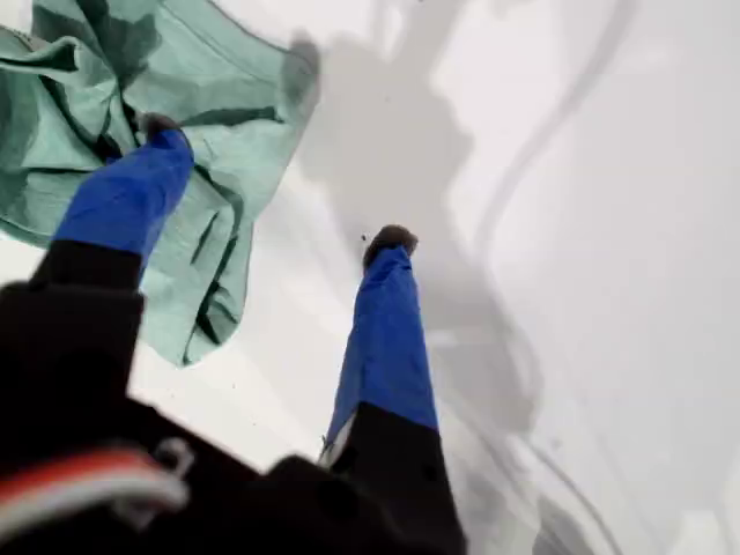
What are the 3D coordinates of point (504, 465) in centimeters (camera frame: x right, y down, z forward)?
(7.4, 10.0, 30.4)

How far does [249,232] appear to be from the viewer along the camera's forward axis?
30.1 centimetres

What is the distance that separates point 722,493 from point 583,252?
0.441 feet

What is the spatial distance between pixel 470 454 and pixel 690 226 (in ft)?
0.525

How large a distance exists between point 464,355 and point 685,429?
104mm

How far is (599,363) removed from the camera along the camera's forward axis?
0.265 m

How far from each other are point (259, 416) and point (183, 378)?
0.056 metres

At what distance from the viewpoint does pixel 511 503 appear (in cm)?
31.2

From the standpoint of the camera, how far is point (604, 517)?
29.4 centimetres

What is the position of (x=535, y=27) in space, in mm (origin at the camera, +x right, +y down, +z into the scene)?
(66, -97, 221)

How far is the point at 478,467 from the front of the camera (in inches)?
12.24

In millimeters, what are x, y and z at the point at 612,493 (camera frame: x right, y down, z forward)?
(123, 108, 288)

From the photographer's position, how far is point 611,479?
0.285 meters

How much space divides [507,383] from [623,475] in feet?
0.235

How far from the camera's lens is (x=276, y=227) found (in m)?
0.298

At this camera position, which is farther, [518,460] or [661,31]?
[518,460]

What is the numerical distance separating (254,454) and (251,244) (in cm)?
14.4

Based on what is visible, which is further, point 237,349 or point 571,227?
point 237,349

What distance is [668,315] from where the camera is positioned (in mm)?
246

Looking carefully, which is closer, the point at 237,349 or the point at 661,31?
the point at 661,31

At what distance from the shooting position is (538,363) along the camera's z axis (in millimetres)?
276
